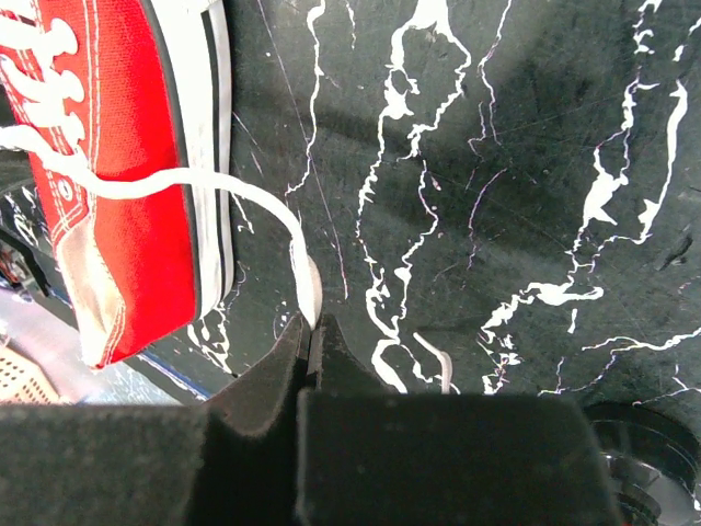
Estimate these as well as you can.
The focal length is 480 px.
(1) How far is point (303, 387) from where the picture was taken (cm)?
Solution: 8.7 cm from the camera.
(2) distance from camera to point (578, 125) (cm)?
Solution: 12.5 cm from the camera.
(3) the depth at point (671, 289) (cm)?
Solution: Roughly 13.8 cm.
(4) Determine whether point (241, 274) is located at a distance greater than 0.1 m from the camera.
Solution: Yes.
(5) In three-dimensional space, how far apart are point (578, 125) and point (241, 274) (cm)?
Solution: About 18.3 cm.
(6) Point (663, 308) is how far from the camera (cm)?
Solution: Looks like 14.3 cm.
